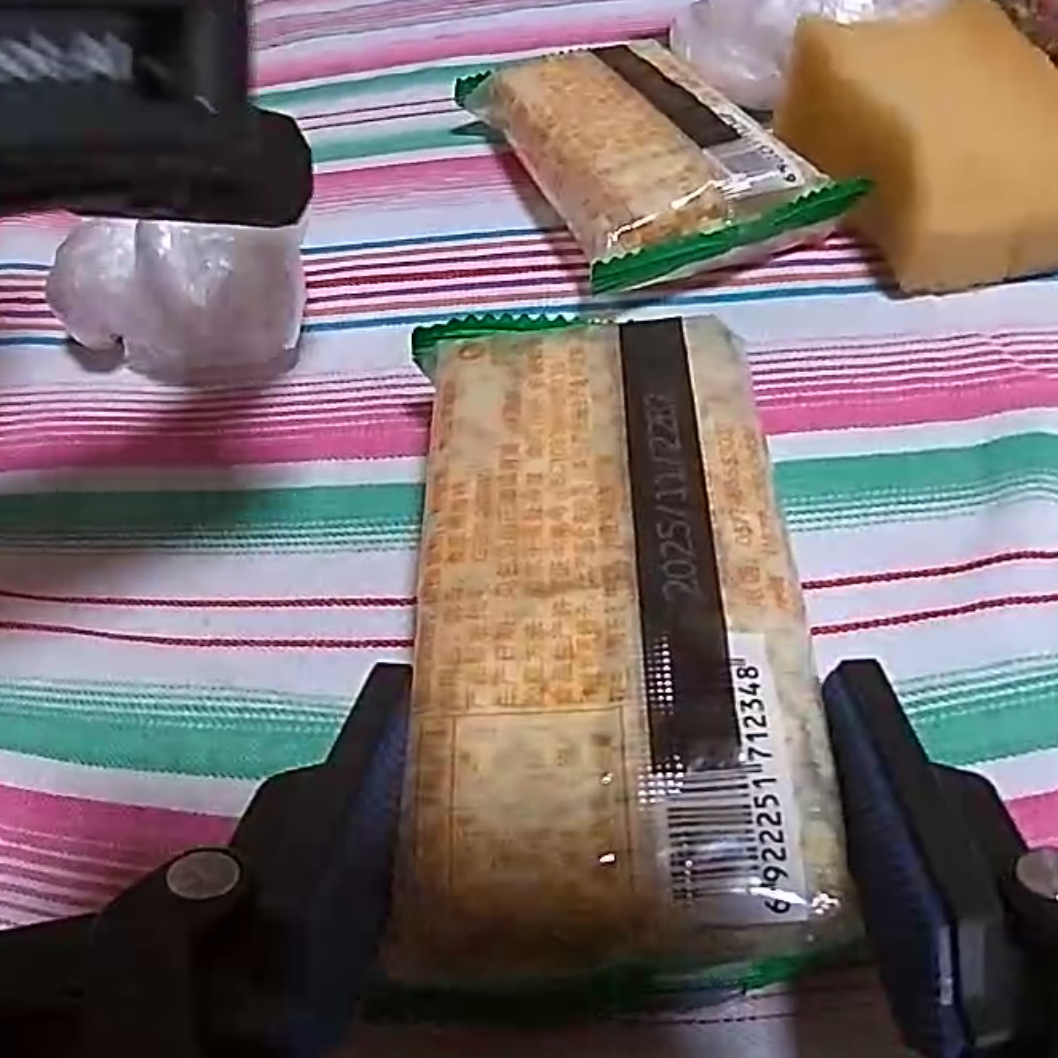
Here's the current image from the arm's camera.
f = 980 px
How wide do my fingers need to spread to hold the cracker packet at (x=621, y=784)? Round it.
=> 5 centimeters
Work out how far the cracker packet at (x=621, y=784) is from the camera's viewpoint. Round it.
=> 10 centimeters
